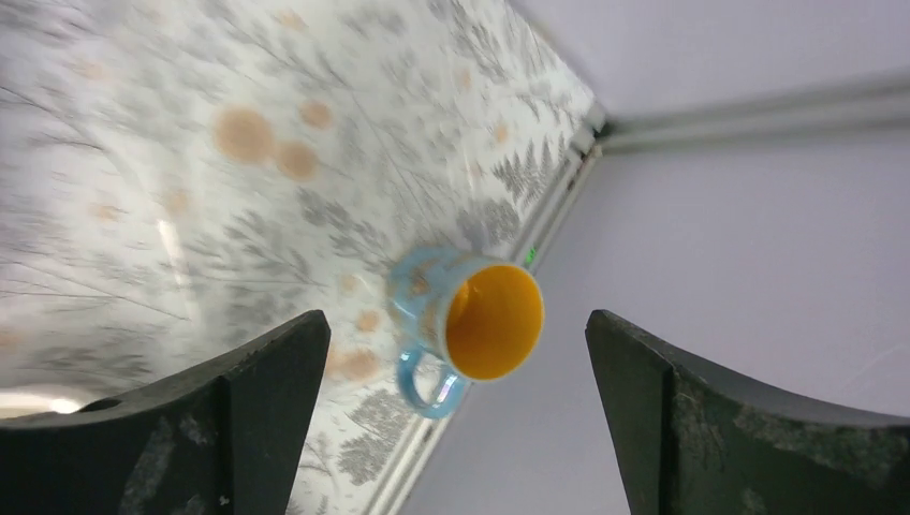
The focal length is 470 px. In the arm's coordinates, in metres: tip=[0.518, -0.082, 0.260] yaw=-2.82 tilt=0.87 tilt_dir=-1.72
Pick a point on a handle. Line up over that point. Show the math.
Handle: pixel (450, 388)
Going straight down, the gripper lands at: (312, 251)
Error right in the picture ≈ 0.078 m
Error up in the picture ≈ -0.097 m
Picture right, in the arm's axes = (cos(yaw), sin(yaw)) = (cos(-2.82), sin(-2.82)) = (-0.949, -0.316)
Picture up, in the arm's axes = (-sin(yaw), cos(yaw)) = (0.316, -0.949)
Move = error right × picture right + error up × picture up = 0.078 × (-0.949, -0.316) + (-0.097) × (0.316, -0.949) = (-0.105, 0.067) m
Target = tip + move = (0.518, -0.082) + (-0.105, 0.067) = (0.413, -0.015) m
Length of the move = √((-0.105)² + 0.067²) = 0.125 m
Lined up before moving (within 0.02 m)? 0.125 ≥ 0.02, so no
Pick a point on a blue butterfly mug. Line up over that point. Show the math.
Blue butterfly mug: pixel (463, 322)
Going straight down, the gripper lands at: (312, 251)
Error right in the picture ≈ 0.110 m
Error up in the picture ≈ -0.060 m
Picture right, in the arm's axes = (cos(yaw), sin(yaw)) = (cos(-2.82), sin(-2.82)) = (-0.949, -0.316)
Picture up, in the arm's axes = (-sin(yaw), cos(yaw)) = (0.316, -0.949)
Move = error right × picture right + error up × picture up = 0.110 × (-0.949, -0.316) + (-0.060) × (0.316, -0.949) = (-0.123, 0.022) m
Target = tip + move = (0.518, -0.082) + (-0.123, 0.022) = (0.395, -0.060) m
Length of the move = √((-0.123)² + 0.022²) = 0.125 m
Lined up before moving (within 0.02 m)? 0.125 ≥ 0.02, so no
